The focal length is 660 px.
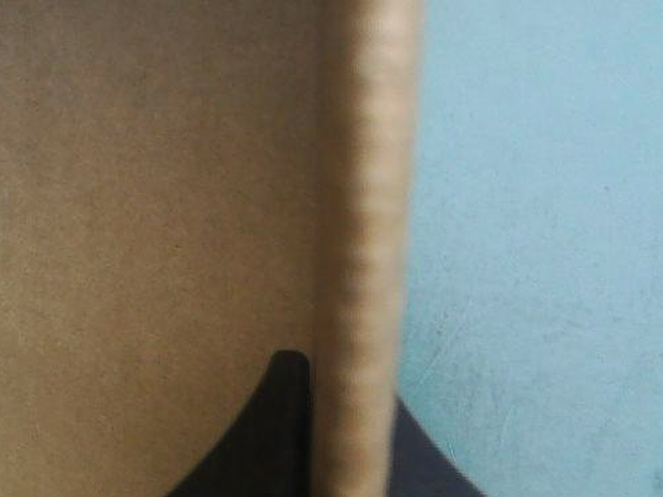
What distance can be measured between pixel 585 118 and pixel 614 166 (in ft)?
0.101

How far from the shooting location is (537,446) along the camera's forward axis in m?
0.324

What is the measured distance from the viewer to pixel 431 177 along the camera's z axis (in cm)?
36.4

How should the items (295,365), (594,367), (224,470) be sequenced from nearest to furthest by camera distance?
1. (224,470)
2. (295,365)
3. (594,367)

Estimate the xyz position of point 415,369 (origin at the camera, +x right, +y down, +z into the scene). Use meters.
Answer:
(0.043, 0.061, 0.339)

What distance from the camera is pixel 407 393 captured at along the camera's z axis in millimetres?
336

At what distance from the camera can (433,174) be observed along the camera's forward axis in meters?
0.364

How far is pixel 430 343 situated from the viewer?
1.119 ft

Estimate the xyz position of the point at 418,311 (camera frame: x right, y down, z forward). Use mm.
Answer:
(45, 33, 346)

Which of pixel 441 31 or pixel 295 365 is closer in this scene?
pixel 295 365

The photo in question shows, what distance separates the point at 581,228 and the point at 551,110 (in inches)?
2.70

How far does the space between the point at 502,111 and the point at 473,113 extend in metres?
0.016

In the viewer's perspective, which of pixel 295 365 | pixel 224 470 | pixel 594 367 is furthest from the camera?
pixel 594 367

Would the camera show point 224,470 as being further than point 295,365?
No

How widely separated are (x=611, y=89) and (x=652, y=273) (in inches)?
4.08

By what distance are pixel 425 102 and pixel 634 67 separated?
114 mm

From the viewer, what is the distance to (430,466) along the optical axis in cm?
8.5

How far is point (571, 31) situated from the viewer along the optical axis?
377mm

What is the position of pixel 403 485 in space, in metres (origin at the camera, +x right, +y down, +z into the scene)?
(0.008, 0.028, 0.079)

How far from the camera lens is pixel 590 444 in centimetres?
32.3

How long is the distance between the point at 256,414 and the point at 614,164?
314 millimetres

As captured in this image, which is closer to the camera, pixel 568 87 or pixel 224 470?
pixel 224 470

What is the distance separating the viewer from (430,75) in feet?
1.243
